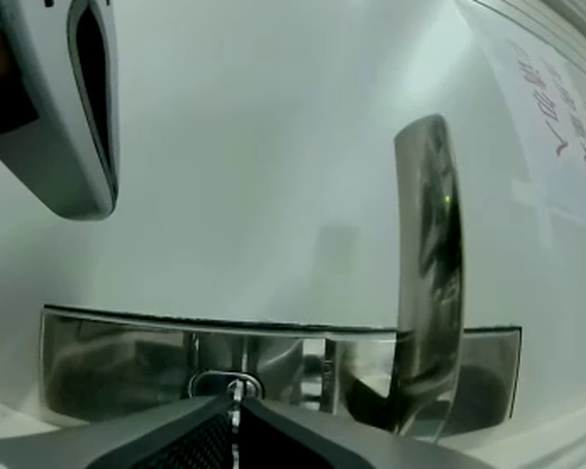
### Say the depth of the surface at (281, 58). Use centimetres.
I'd estimate 18.4 centimetres.

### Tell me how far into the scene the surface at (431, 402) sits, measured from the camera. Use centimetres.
Looks like 7.1 centimetres.

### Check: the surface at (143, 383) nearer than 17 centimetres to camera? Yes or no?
Yes.

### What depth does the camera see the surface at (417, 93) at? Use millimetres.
It's roughly 192 millimetres from the lens.

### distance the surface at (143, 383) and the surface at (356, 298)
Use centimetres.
Best guess: 12.7 centimetres.

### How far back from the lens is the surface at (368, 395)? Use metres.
About 0.120 metres.

